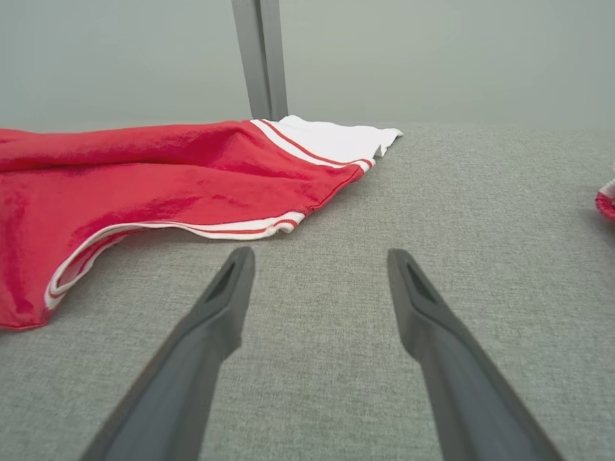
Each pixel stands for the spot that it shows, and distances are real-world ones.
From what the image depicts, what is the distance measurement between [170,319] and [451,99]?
62.5cm

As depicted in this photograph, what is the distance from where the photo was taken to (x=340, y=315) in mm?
171

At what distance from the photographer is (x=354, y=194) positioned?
246 millimetres

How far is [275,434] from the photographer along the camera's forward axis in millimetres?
134

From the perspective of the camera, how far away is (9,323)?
0.17 metres

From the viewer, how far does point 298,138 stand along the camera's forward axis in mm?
289

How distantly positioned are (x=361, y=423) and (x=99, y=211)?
7.63 inches

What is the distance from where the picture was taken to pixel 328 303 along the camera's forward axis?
176mm

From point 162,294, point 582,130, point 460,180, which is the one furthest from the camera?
point 582,130

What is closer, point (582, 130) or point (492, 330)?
point (492, 330)

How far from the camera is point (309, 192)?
22.5cm

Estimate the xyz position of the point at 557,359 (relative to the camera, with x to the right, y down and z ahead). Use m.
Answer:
(0.114, 0.059, 0.151)

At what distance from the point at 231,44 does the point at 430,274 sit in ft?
1.90

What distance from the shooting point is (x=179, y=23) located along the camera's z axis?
579 millimetres

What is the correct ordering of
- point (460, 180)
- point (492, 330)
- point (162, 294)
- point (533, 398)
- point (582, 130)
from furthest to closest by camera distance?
point (582, 130) → point (460, 180) → point (162, 294) → point (492, 330) → point (533, 398)

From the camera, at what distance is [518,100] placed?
0.60 metres

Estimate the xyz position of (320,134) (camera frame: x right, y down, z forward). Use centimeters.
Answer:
(1.2, -9.0, 31.3)

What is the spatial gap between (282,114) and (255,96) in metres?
0.06

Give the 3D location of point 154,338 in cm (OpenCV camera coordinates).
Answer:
(-7.5, 5.3, 16.5)

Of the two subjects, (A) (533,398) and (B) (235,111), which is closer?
(A) (533,398)

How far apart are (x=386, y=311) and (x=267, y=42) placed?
57.0cm

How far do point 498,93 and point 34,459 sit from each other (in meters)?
0.74

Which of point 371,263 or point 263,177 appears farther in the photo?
point 263,177
